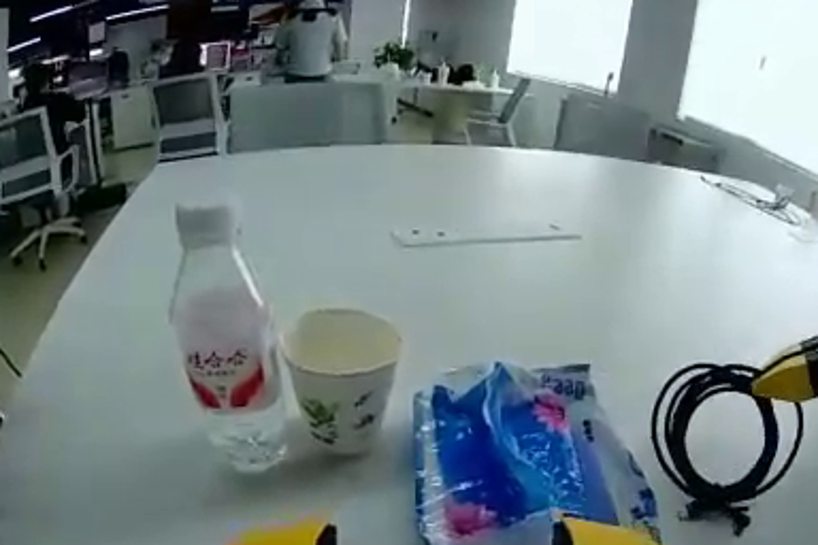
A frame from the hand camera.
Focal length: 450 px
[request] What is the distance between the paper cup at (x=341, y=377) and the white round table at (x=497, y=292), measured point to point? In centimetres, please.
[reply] About 28 centimetres.
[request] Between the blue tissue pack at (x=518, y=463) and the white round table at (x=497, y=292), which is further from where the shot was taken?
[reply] My answer is the white round table.
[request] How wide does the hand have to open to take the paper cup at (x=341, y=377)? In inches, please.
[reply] Roughly 2 inches.
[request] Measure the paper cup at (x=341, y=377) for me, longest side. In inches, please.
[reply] 4 inches or so.
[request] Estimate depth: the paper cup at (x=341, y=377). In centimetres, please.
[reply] The camera is 24 centimetres from the paper cup at (x=341, y=377).
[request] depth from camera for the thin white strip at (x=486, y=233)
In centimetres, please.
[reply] 63 centimetres or so.
